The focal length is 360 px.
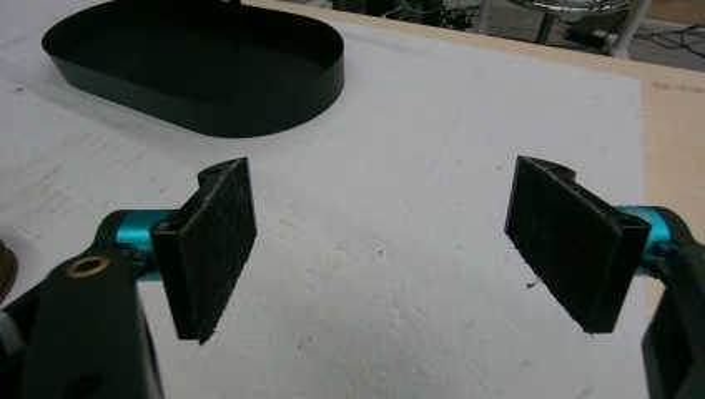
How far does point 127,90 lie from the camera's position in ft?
0.913

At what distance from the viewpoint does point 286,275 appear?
18.4 cm

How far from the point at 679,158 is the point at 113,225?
312 millimetres

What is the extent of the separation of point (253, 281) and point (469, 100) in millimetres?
214

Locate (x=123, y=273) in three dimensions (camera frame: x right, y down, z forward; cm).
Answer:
(-4.1, 1.3, 6.5)

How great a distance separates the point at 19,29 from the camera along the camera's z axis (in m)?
0.420

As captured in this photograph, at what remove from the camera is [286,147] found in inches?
10.03

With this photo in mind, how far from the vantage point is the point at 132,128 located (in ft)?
0.907

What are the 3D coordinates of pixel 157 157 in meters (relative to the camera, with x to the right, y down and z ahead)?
(-0.137, -0.029, 0.253)

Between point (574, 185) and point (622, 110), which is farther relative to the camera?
point (622, 110)

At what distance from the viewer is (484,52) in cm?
34.2

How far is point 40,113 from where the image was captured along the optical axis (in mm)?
296

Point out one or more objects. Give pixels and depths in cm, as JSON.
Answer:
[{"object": "black oval tray", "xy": [192, 67], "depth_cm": 34.2}]

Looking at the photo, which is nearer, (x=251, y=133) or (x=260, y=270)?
(x=260, y=270)

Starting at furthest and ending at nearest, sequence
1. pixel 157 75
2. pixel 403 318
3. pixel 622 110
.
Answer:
pixel 157 75 → pixel 622 110 → pixel 403 318

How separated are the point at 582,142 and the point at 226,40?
1.126 ft

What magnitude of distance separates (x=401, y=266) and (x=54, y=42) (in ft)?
1.266

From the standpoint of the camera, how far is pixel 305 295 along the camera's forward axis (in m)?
0.176
